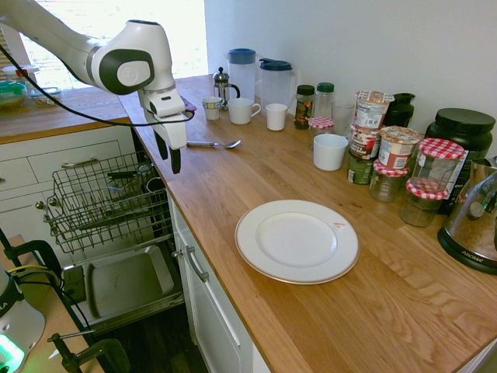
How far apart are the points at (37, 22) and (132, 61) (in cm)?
16.4
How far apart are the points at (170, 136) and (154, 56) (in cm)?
16.6
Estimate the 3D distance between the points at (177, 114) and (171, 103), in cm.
2.7
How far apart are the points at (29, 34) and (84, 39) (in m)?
0.098
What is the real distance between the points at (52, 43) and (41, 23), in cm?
3.6
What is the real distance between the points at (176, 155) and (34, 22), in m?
0.364
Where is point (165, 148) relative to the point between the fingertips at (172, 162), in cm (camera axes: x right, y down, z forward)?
-2.3, -4.0, 1.2
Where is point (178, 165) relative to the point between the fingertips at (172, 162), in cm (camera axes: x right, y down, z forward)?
2.9, 1.1, -4.1
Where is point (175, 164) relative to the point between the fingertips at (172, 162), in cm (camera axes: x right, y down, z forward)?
2.1, 0.8, -5.2
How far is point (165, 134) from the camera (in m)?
0.699
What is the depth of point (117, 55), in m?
0.552
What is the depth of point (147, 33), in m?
0.592
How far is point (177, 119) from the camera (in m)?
0.665
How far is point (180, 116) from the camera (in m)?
0.669
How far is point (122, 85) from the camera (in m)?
0.574
